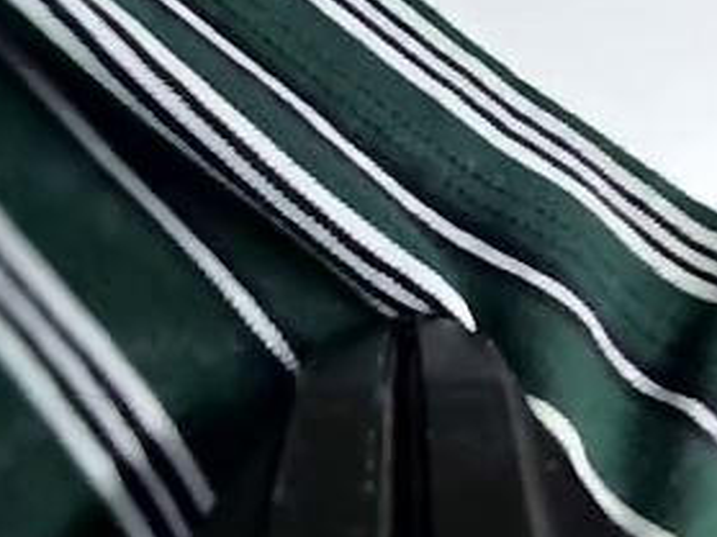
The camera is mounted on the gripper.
1. What's the z-distance of the spot at column 448, row 456 from the camera? Report lengths in centimeters. Roughly is fine. Format: JSON
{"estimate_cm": 7}
2. what depth is the spot located at column 574, row 199 at
Report lengths in centimeters. Roughly is fine. Format: JSON
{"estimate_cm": 11}
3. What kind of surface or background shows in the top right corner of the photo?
A plain, pale white or light grey surface shows there.
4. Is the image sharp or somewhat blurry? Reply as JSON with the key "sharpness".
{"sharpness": "somewhat blurry"}
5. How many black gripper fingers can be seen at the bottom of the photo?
There are two black gripper fingers.
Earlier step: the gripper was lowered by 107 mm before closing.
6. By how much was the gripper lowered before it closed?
107 mm
